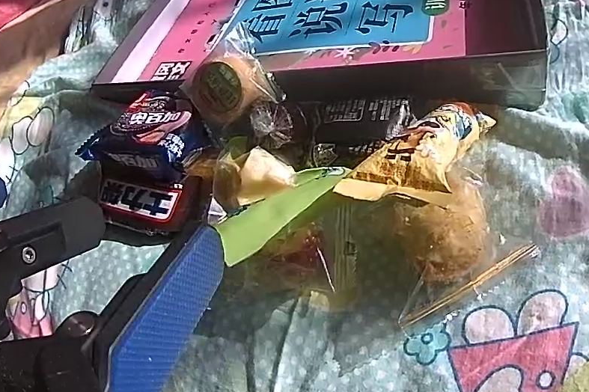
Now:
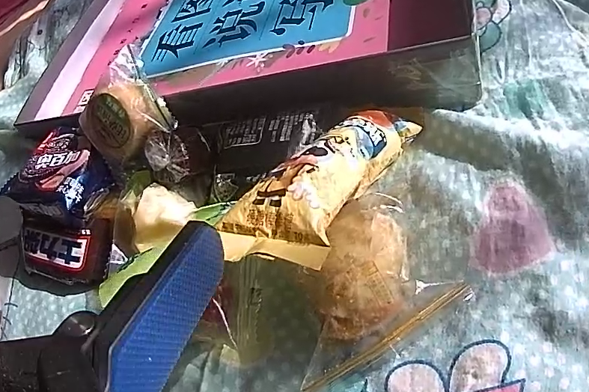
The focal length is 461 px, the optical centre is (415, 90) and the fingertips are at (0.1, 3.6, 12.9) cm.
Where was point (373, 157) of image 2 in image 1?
[462, 138]
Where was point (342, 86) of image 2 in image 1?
[424, 81]
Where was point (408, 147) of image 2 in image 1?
[483, 136]
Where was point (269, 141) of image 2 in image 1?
[369, 119]
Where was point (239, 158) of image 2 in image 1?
[340, 131]
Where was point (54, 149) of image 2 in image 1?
[149, 109]
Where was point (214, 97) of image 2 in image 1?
[306, 79]
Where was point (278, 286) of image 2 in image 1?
[366, 243]
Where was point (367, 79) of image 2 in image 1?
[449, 77]
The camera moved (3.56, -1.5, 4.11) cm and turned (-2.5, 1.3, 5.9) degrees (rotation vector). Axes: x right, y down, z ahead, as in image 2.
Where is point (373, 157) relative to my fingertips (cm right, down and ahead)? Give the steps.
Same point in image 1: (462, 138)
Lens distortion: small
Without the rotation = (462, 138) rotated by (2.5, -1.3, -5.9) degrees = (455, 113)
Shift in x = 455 - 373 = 82 px
Pixels from centre = 455 - 415 = 40 px
Depth = (focal length · move right - pixels from centre · move ahead) / shift = (461 · 3.56 - 40 · 4.11) / 82 = (1641.16 - 164.4) / 82 = 1476.76 / 82 = 18.0 cm
Right of the camera = (x - centre x) · depth / focal length = (373 - 415) · 18.0 / 461 = -1.6 cm
Down from the camera = (y - centre y) · depth / focal length = (157 - 90) · 18.0 / 461 = 2.6 cm
Offset = (right, down, depth) - fingertips = (-1.6, 2.6, 18.0) - (0.1, 3.6, 12.9) = (-1.7, -1.0, 5.1) cm
Between the fingers? no
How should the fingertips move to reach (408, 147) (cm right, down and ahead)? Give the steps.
Same point in image 1: (483, 136)
Lens distortion: small
Without the rotation = (483, 136) rotated by (2.5, -1.3, -5.9) degrees = (475, 109)
Shift in x = 475 - 408 = 67 px
Pixels from centre = 475 - 415 = 60 px
Depth = (focal length · move right - pixels from centre · move ahead) / shift = (461 · 3.56 - 60 · 4.11) / 67 = (1641.16 - 246.6) / 67 = 1394.56 / 67 = 20.8 cm
Right of the camera = (x - centre x) · depth / focal length = (408 - 415) · 20.8 / 461 = -0.3 cm
Down from the camera = (y - centre y) · depth / focal length = (147 - 90) · 20.8 / 461 = 2.6 cm
Offset = (right, down, depth) - fingertips = (-0.3, 2.6, 20.8) - (0.1, 3.6, 12.9) = (-0.4, -1.0, 7.9) cm
Between the fingers? no
